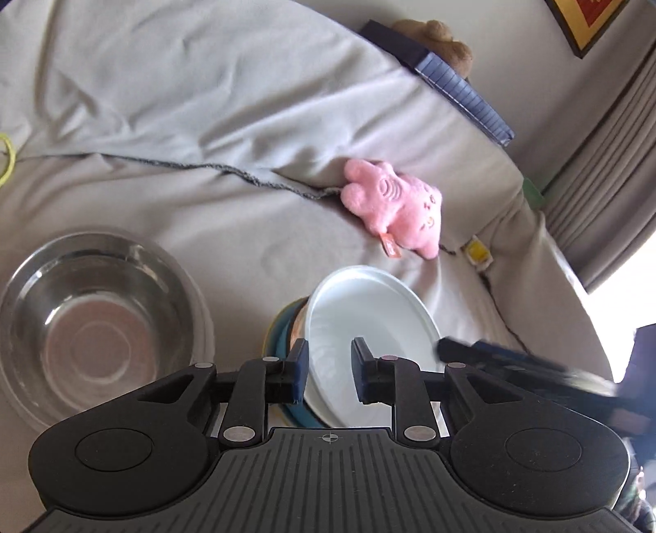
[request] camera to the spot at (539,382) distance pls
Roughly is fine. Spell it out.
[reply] fourteen centimetres
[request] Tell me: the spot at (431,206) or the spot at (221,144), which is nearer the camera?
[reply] the spot at (221,144)
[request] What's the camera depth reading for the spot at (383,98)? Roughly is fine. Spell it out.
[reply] forty-five centimetres
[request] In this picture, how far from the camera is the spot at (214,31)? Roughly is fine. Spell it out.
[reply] twenty-nine centimetres
